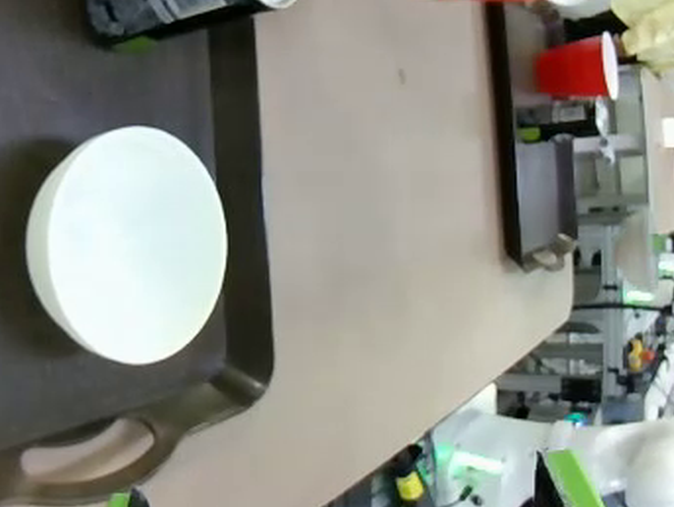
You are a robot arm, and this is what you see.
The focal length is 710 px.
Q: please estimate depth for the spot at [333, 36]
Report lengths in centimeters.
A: About 61.0 cm from the camera.
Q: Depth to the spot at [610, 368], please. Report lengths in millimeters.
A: The depth is 2854 mm.
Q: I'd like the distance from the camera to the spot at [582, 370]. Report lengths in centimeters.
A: 297.1 cm.
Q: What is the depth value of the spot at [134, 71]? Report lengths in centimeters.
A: 40.2 cm, roughly.
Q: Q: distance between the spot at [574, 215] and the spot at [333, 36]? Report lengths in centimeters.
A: Roughly 72.0 cm.
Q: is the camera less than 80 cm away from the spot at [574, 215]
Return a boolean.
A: false
